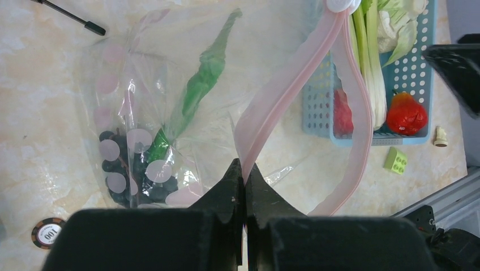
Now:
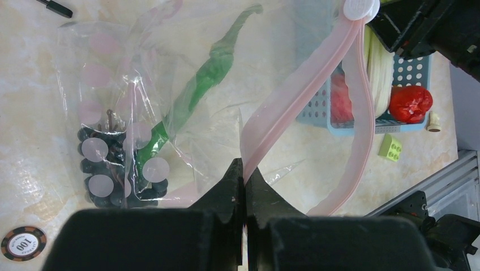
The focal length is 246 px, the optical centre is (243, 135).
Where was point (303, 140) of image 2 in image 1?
[308, 150]
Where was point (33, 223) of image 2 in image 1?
[60, 215]
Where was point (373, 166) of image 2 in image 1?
[378, 178]
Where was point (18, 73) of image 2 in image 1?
[57, 82]
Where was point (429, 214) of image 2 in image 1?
[437, 229]
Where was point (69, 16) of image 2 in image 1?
[103, 34]
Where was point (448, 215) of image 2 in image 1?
[455, 229]
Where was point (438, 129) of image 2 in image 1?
[445, 144]
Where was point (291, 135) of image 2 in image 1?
[297, 145]
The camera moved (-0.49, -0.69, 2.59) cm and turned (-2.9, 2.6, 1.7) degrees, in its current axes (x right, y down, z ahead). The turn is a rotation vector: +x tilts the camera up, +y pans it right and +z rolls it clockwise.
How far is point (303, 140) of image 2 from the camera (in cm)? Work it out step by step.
Same point in image 1: (308, 150)
Lens distortion: small
Corrected for the turn = (308, 150) rotated by (2.9, -2.6, -1.7) degrees = (296, 136)
Shift in x = 296 − 303 = -7 px, too small to triangulate
Depth by eye ≈ 41.2 cm
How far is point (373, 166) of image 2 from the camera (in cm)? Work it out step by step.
Same point in image 1: (378, 178)
Lens distortion: small
Corrected for the turn = (378, 178) rotated by (2.9, -2.6, -1.7) degrees = (364, 161)
Shift in x = 364 − 373 = -9 px, too small to triangulate
Depth by eye ≈ 48.3 cm
